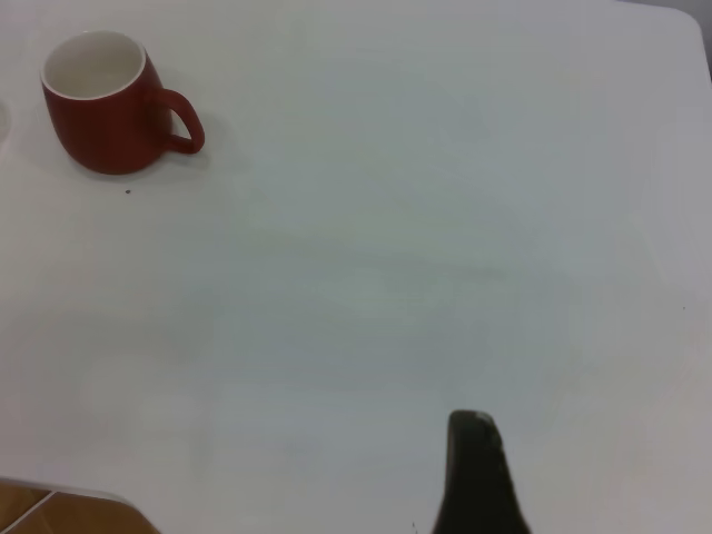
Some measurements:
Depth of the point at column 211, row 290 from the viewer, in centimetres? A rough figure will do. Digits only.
53

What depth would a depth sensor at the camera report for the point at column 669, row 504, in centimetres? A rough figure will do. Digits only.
45

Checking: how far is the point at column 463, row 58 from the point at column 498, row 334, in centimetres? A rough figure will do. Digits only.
30

